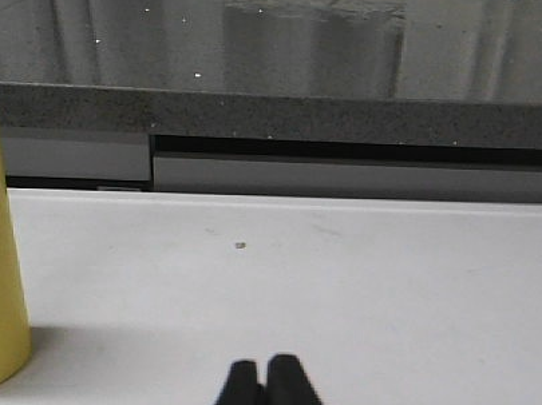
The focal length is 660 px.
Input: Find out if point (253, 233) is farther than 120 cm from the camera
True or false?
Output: False.
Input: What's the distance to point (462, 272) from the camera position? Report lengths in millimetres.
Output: About 488 mm.
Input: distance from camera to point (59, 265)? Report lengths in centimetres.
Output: About 47.4 cm.
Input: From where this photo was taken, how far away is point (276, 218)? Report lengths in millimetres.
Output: About 555 mm.
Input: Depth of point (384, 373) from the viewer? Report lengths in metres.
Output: About 0.381 m.
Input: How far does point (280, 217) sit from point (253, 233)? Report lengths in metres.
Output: About 0.036 m.
